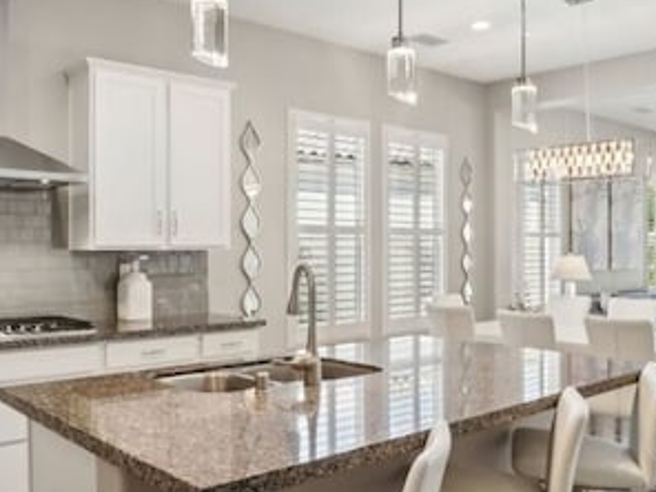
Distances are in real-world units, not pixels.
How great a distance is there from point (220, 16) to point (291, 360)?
3.96 ft

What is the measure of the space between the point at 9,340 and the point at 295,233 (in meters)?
2.47

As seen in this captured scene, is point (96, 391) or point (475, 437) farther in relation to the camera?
point (475, 437)

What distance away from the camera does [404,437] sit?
1.65 meters

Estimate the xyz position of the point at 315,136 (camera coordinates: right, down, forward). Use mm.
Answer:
(-111, -870, 5492)

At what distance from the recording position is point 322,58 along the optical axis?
5.55m

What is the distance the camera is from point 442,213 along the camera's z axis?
21.6ft

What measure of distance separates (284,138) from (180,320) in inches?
67.3

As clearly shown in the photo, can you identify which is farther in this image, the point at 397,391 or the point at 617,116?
the point at 617,116

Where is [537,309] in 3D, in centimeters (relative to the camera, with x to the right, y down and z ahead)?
(184, 56, 636)

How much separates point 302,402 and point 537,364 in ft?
3.53

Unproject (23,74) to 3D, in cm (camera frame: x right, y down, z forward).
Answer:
(-177, -100, 391)

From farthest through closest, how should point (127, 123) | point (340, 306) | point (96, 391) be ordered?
point (340, 306) → point (127, 123) → point (96, 391)

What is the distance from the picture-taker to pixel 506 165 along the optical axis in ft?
23.5

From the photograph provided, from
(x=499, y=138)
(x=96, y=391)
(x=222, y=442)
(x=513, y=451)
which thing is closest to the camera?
(x=222, y=442)

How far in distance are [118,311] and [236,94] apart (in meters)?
1.78

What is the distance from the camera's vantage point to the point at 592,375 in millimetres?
2429

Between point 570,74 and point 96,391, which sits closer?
point 96,391

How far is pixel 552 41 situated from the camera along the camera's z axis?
569cm

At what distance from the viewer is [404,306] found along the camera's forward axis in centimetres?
619

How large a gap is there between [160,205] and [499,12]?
2750mm

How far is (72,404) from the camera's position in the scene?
1938 millimetres

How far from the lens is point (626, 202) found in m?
9.54
